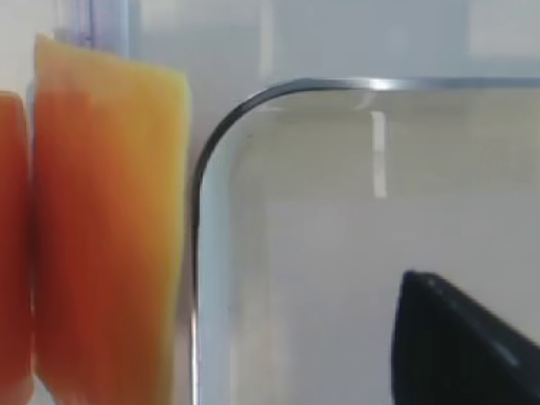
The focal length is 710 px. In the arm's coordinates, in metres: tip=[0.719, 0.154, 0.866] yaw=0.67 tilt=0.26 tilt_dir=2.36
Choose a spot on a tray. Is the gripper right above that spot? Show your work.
Tray: at (220, 130)
Going straight down, the gripper lands at: (191, 300)
Error right in the image ~ 0.007 m
Error up in the image ~ 0.021 m
Image right, in the arm's axes = (cos(yaw), sin(yaw)) = (cos(0.67), sin(0.67)) = (0.784, 0.621)
Image up, in the arm's axes = (-sin(yaw), cos(yaw)) = (-0.621, 0.784)
Move = error right * image right + error up * image up = 0.007 * (0.784, 0.621) + 0.021 * (-0.621, 0.784) = (-0.008, 0.021) m
Target = tip + move = (0.719, 0.154) + (-0.008, 0.021) = (0.711, 0.175) m
Length of the move = sqrt((-0.008)**2 + 0.021**2) = 0.022 m
Lined up (within 0.02 m)? 0.022 >= 0.02, so no
